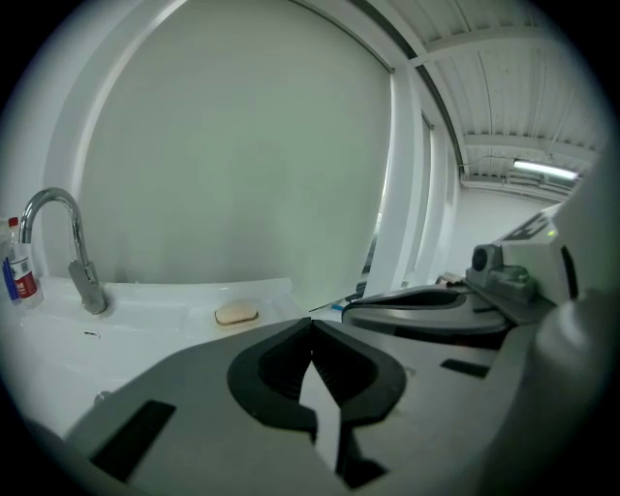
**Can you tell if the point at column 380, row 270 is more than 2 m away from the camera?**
no

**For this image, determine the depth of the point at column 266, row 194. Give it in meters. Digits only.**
0.529

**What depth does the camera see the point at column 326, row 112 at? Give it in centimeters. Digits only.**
56.4

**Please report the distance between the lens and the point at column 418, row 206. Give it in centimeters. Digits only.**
91.1

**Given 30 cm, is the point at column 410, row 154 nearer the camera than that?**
no

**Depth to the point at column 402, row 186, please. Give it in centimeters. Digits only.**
86.1

